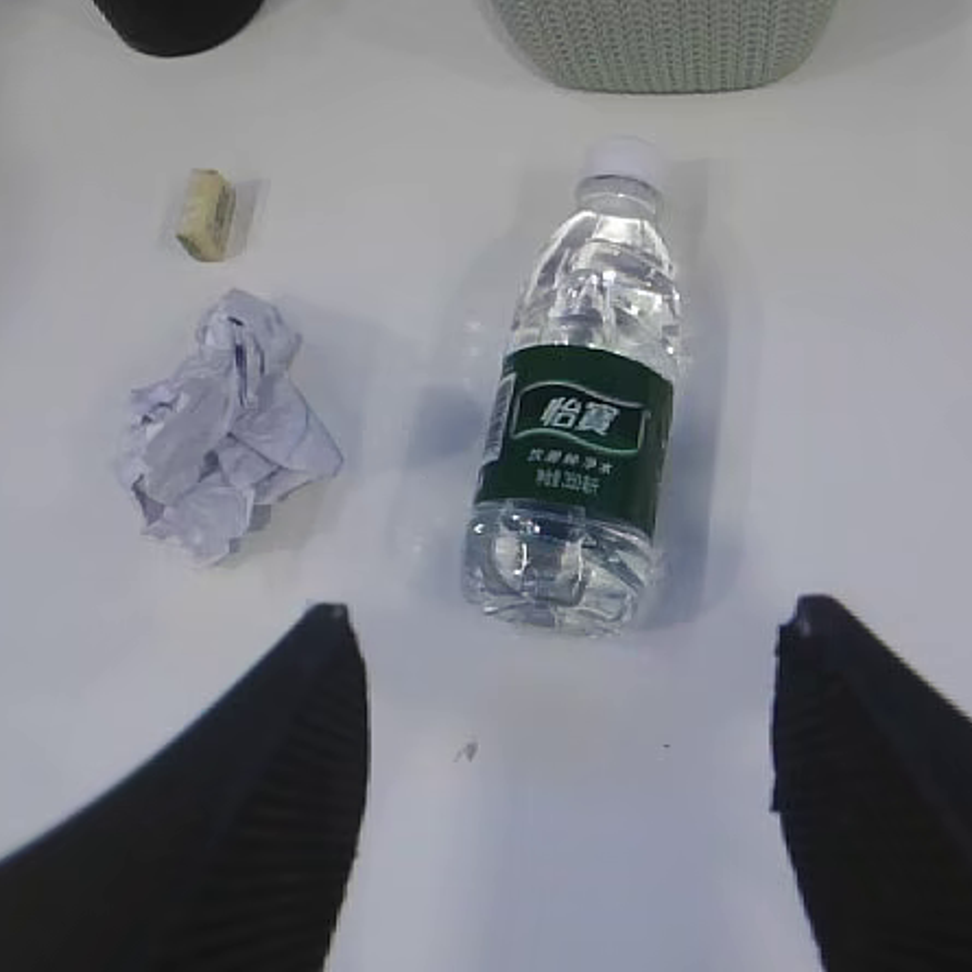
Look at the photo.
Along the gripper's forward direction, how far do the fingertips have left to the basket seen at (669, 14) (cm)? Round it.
31 centimeters.
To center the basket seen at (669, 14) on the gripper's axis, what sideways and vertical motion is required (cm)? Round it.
Right 4 centimeters; up 4 centimeters.
